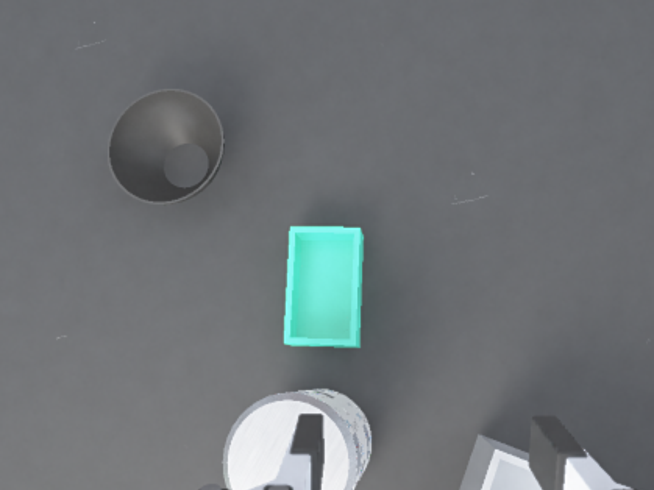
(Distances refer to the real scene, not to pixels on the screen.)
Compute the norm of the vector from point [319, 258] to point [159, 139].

16 cm.

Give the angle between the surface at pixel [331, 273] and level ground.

0 degrees.

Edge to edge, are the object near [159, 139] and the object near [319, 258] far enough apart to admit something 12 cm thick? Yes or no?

No.

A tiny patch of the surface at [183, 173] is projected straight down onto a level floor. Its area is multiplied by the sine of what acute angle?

90 degrees.

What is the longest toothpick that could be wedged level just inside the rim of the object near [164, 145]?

9 cm.

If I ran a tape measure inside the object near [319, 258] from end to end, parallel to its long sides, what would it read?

8 cm.

